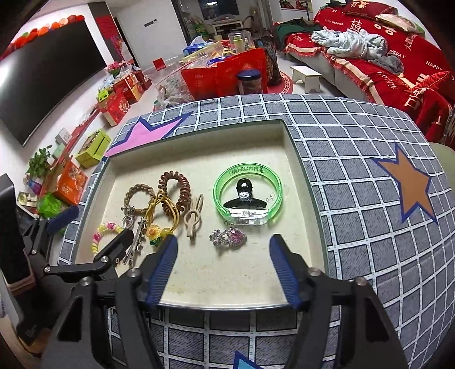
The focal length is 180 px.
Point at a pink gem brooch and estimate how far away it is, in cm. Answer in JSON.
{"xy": [233, 237], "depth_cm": 16.4}
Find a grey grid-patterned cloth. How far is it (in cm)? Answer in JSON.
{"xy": [364, 126], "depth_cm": 21.9}
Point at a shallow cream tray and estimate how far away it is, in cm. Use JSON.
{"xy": [209, 277], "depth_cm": 15.5}
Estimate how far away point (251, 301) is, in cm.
13.5
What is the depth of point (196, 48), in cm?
71.5
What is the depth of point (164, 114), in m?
0.350
